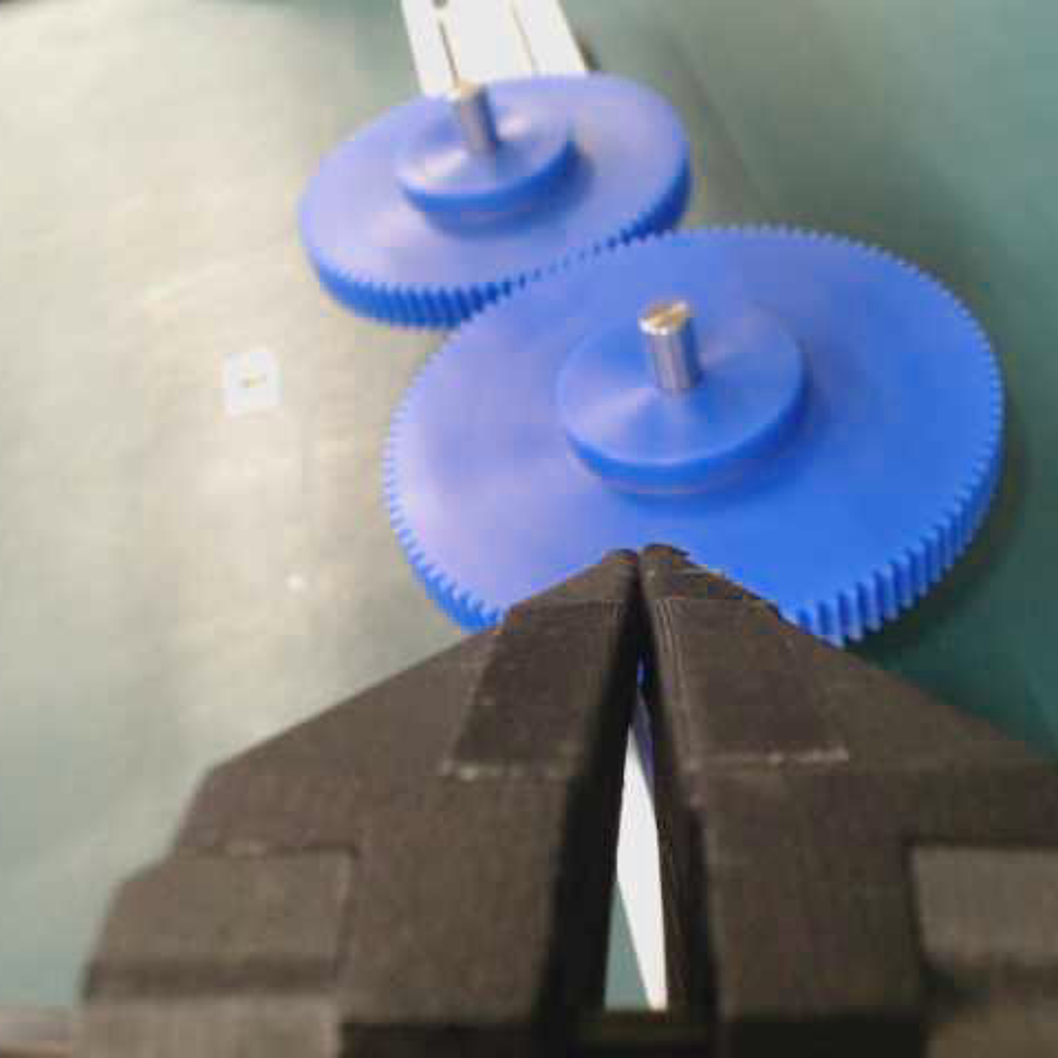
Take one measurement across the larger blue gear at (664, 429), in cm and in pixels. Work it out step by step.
Actual size ≈ 14.9 cm
Edges: (392, 418), (1002, 444)
Apparent size = sqrt((1002 - 392)^2 + (444 - 418)^2) = 611 px
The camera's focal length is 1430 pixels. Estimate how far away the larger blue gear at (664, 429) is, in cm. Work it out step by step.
Depth = focal length * actual size / apparent size = 1430 * 14.9 / 611 = 34.9 cm
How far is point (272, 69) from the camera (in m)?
0.63
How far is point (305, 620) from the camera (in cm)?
39.1
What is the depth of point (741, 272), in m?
0.38
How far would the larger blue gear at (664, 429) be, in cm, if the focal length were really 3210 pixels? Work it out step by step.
Depth = focal length * actual size / apparent size = 3210 * 14.9 / 611 = 78.3 cm
